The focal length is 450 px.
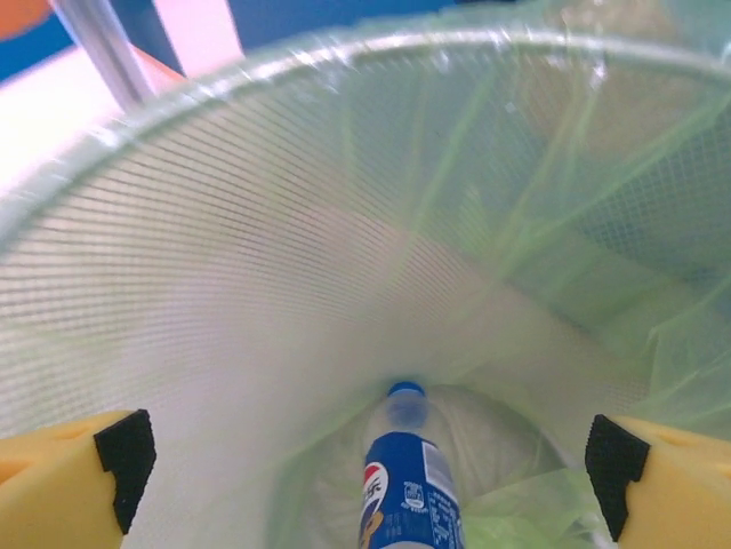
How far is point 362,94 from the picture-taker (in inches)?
5.57

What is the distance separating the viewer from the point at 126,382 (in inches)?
6.74

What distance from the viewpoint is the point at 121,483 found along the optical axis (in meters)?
0.084

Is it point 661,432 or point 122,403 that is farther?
point 122,403

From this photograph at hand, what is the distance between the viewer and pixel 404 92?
138 millimetres

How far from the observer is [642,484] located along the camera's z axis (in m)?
0.077

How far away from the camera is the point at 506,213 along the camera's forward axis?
157mm

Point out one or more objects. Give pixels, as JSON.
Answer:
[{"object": "bin", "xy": [286, 286]}, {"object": "blue-label bottle", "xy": [406, 491]}]

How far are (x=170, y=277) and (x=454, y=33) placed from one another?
0.411 ft

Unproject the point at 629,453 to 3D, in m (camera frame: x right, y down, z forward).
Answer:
(0.048, 0.032, 0.080)

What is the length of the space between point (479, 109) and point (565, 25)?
0.099 feet

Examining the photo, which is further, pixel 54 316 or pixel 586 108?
pixel 54 316

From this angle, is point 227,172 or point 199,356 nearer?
point 227,172

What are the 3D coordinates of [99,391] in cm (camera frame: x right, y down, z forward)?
(-9.7, 4.3, 16.4)

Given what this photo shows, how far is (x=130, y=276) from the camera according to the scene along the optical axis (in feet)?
0.514

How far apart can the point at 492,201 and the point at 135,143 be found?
11.8cm

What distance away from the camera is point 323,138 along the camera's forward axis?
0.496 feet

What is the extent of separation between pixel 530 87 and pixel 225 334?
14.8cm
